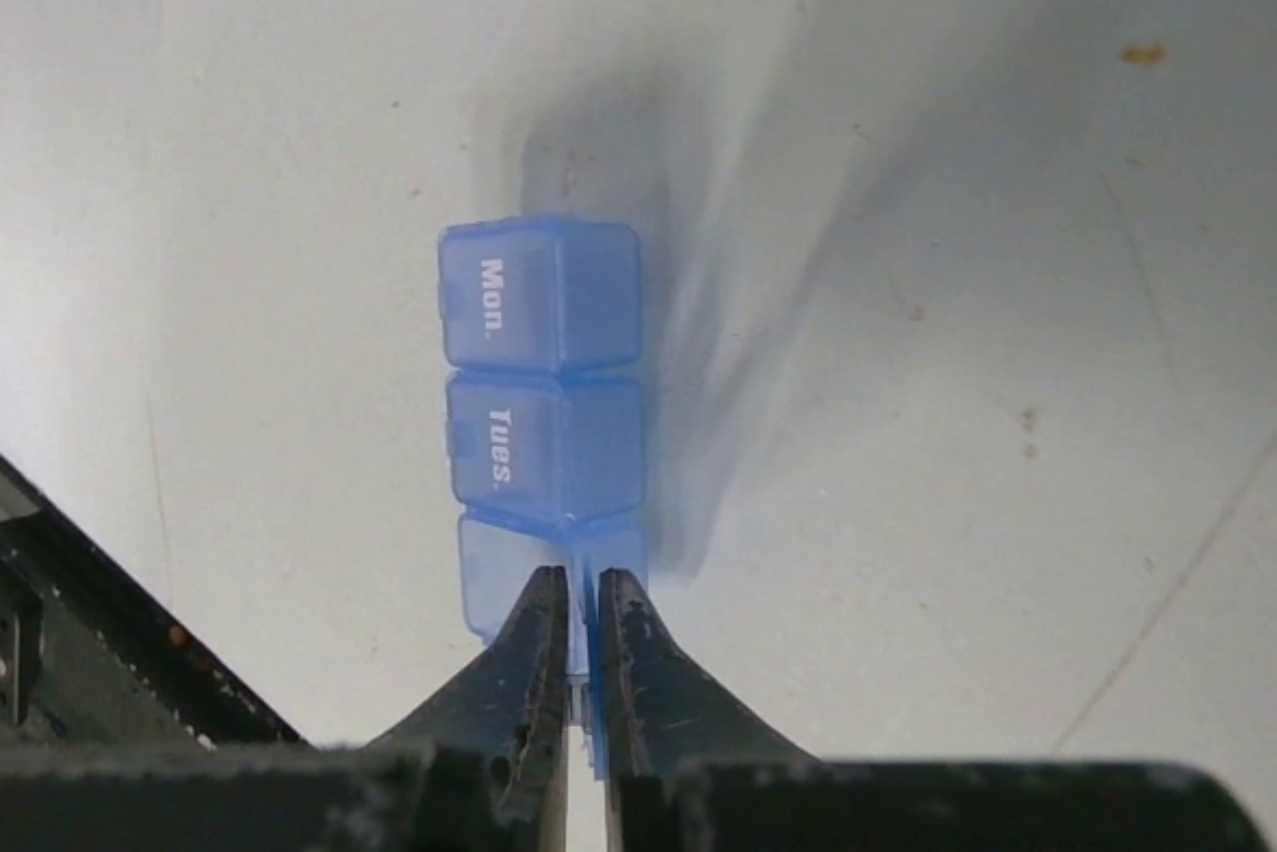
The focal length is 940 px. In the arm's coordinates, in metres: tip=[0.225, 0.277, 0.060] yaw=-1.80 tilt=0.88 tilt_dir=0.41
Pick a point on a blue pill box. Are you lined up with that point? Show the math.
Blue pill box: at (534, 272)
Spot straight below the gripper: (726, 526)
Offset right in the image ≈ -0.023 m
Offset up in the image ≈ 0.049 m
Image right, in the arm's axes = (cos(yaw), sin(yaw)) = (cos(-1.80), sin(-1.80)) = (-0.227, -0.974)
Image up, in the arm's axes = (-sin(yaw), cos(yaw)) = (0.974, -0.227)
Move = offset right × image right + offset up × image up = -0.023 × (-0.227, -0.974) + 0.049 × (0.974, -0.227) = (0.053, 0.011) m
Target = tip + move = (0.225, 0.277) + (0.053, 0.011) = (0.278, 0.288) m
Distance to move = √(0.053² + 0.011²) = 0.054 m
Lined up (within 0.02 m)? 0.054 ≥ 0.02, so no
